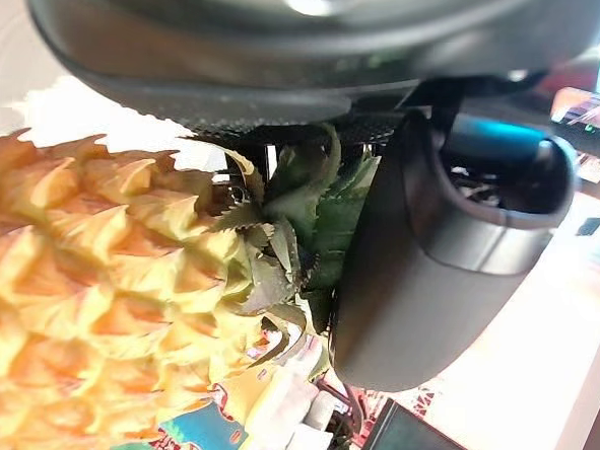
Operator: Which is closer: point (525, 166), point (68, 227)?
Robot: That would be point (525, 166).
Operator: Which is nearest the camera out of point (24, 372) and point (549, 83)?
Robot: Point (549, 83) is closer to the camera.
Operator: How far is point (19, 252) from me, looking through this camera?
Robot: 77 mm, roughly.
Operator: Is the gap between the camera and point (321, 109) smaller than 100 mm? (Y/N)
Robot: Y
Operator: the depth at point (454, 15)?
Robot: Estimated at 44 mm.
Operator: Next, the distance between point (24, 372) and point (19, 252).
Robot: ~29 mm
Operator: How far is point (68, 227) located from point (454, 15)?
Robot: Estimated: 96 mm.
